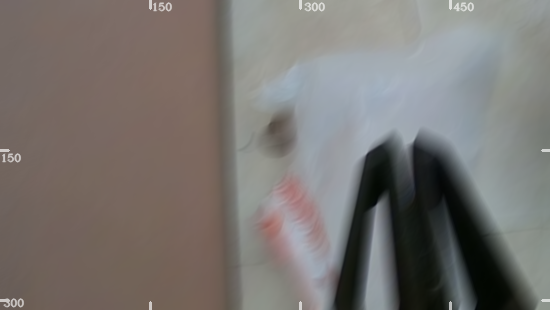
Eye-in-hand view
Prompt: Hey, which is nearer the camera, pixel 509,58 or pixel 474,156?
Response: Pixel 474,156

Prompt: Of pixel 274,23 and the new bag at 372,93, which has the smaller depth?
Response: The new bag at 372,93

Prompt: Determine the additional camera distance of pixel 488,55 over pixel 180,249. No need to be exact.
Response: 15 centimetres

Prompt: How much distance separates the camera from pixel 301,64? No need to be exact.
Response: 65 centimetres

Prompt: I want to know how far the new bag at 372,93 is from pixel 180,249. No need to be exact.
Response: 27 centimetres

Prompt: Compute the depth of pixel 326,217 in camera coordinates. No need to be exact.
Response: 58 centimetres

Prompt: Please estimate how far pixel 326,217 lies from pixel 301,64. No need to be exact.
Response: 20 centimetres

